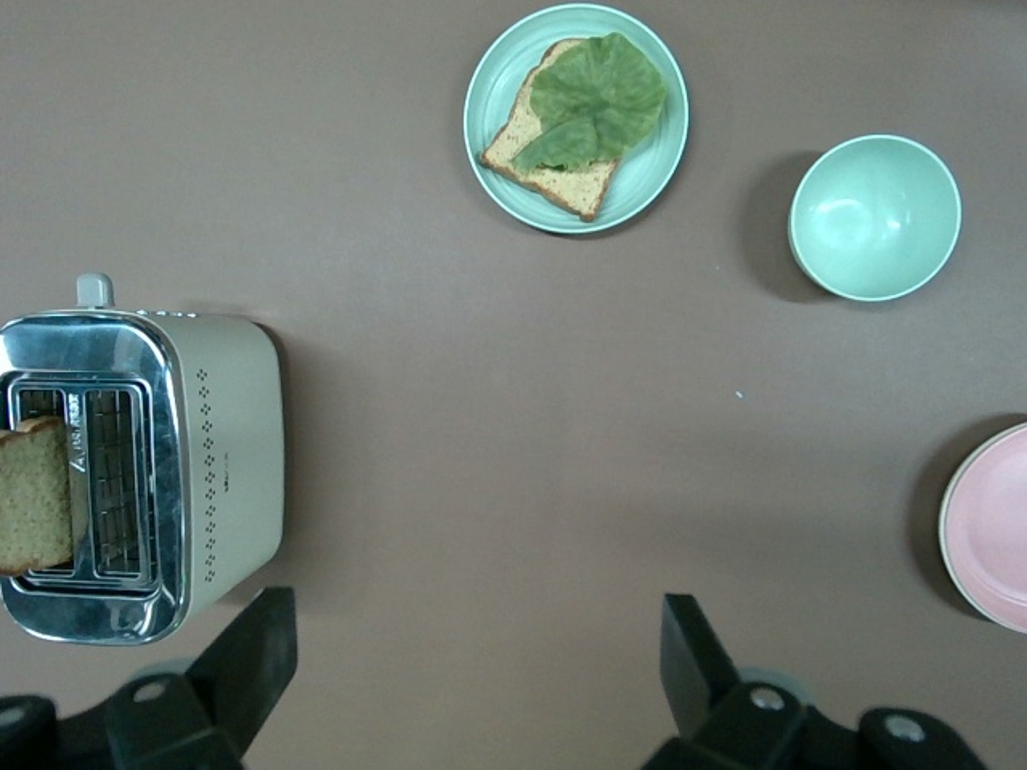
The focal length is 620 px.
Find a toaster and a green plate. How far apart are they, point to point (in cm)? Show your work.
Toaster: pixel (166, 397), depth ≈ 44.4 cm
Green plate: pixel (647, 169), depth ≈ 56.2 cm
Difference in the image plane ≈ 42.3 cm
Depth difference = 56.2 − 44.4 = 11.8 cm
Straight-line distance = √(difference in the image plane² + depth difference²) = √(42.3² + 11.8²) = 43.9 cm
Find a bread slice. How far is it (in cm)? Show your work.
Location: (34, 449)
Edge pixels: (36, 419), (36, 568)
Apparent size = 568 − 419 = 149 px
Physical size ≈ 10.9 cm
Distance = focal length × physical size / apparent size = 620 × 10.9 / 149 = 45.4 cm
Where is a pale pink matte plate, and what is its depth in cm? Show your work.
Location: (982, 528)
Edge pixels: (982, 445), (982, 613)
Apparent size = 613 − 445 = 168 px
Physical size ≈ 15.3 cm
Distance = focal length × physical size / apparent size = 620 × 15.3 / 168 = 56.5 cm
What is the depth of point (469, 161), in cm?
58.0
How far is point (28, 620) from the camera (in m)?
0.467
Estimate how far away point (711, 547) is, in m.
0.592
